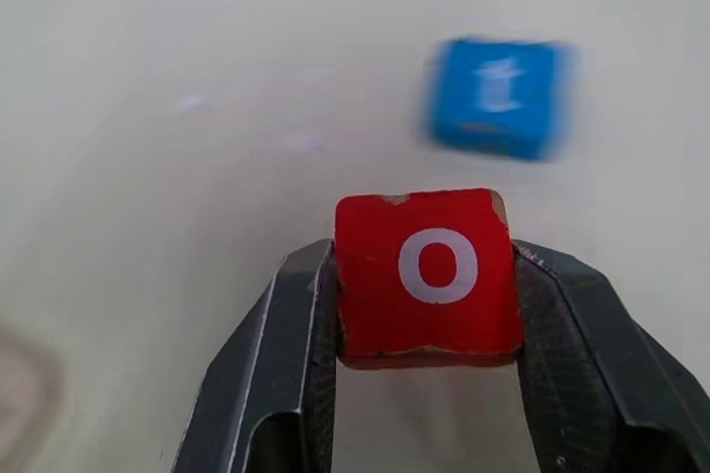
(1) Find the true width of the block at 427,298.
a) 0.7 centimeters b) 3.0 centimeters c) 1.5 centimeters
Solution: b
